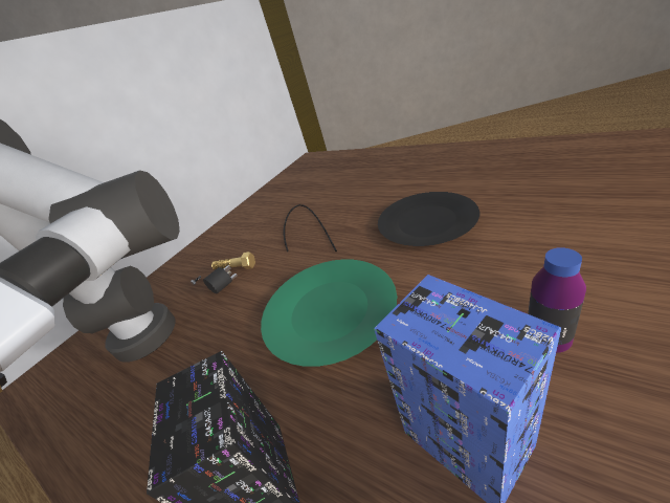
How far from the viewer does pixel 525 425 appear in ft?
0.742

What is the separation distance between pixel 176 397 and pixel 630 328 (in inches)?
19.18

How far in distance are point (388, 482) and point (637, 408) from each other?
0.819 feet

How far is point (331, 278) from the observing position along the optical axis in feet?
1.883

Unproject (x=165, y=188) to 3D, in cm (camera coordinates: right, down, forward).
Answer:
(-41.6, -15.6, 78.8)

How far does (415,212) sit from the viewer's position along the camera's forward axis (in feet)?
2.222

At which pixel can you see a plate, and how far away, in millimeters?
(328, 312), 512 millimeters

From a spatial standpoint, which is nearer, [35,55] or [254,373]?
[254,373]

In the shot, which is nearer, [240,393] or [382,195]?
[240,393]

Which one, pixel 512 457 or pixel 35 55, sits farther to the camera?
pixel 35 55

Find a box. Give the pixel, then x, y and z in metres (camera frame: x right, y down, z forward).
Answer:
(469,380), at (0.081, 0.078, 0.194)

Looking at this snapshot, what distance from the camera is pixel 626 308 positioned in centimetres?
39.0

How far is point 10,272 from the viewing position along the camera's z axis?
26.4 centimetres

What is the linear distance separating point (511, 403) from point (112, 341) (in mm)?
614

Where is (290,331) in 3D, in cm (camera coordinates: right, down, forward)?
(-6.9, 12.5, 49.9)

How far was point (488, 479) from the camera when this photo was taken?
25.0 centimetres

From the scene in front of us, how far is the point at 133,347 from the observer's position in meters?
0.530

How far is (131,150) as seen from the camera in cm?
71.5

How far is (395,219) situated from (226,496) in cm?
53.4
